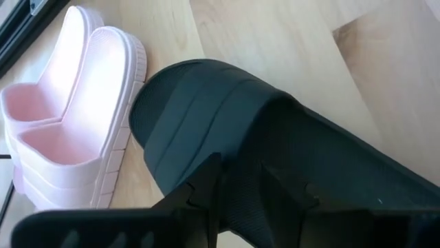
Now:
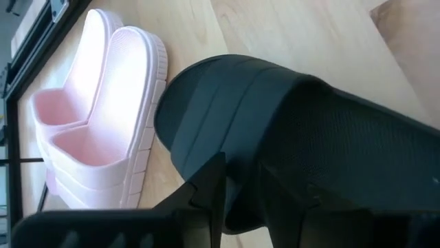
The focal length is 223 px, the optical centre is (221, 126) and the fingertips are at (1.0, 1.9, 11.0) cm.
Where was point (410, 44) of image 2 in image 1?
[364, 64]
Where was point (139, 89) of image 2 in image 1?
[117, 89]
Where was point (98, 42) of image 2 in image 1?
[77, 39]
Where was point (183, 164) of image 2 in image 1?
[157, 166]
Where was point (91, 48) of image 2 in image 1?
[69, 45]
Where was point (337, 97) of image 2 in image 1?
[306, 115]
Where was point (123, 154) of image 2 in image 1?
[96, 153]
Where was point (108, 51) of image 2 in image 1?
[87, 49]
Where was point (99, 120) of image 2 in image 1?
[73, 118]
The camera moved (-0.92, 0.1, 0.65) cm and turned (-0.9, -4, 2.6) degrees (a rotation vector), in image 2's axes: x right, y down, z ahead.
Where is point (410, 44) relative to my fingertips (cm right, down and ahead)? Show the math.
In image 1: (364, 64)
Lens distortion: small
Without the rotation = (364, 64) rotated by (0.9, 4, -2.6) degrees = (385, 50)
Shift in x = 385 - 410 = -25 px
Pixels from centre = 385 - 221 = 164 px
Depth = (focal length * move right - pixels from centre * move ahead) / shift = (223 * (-0.92) - 164 * 0.65) / (-25) = (-205.16 - 106.6) / (-25) = -311.76 / (-25) = 12.5 cm
Right of the camera = (x - centre x) * depth / focal length = (410 - 221) * 12.5 / 223 = 10.6 cm
Down from the camera = (y - centre y) * depth / focal length = (44 - 126) * 12.5 / 223 = -4.6 cm
From the fingertips = (right, down, depth) - fingertips = (10.6, -4.6, 12.5) - (1.0, 1.9, 11.0) = (9.6, -6.5, 1.5) cm
Would closing now pinch that exact spot? no
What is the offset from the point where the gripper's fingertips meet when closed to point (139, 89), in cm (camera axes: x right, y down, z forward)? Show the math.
In image 1: (117, 89)
Lens distortion: small
Without the rotation = (117, 89) rotated by (0.9, 4, -2.6) degrees = (134, 91)
Shift in x = 134 - 139 = -5 px, too small to triangulate
Depth ≈ 21.3 cm
Right of the camera = (x - centre x) * depth / focal length = (139 - 221) * 21.3 / 223 = -7.8 cm
Down from the camera = (y - centre y) * depth / focal length = (89 - 126) * 21.3 / 223 = -3.5 cm
From the fingertips = (right, down, depth) - fingertips = (-7.8, -3.5, 21.3) - (1.0, 1.9, 11.0) = (-8.8, -5.4, 10.3) cm
Would closing now pinch that exact spot? no
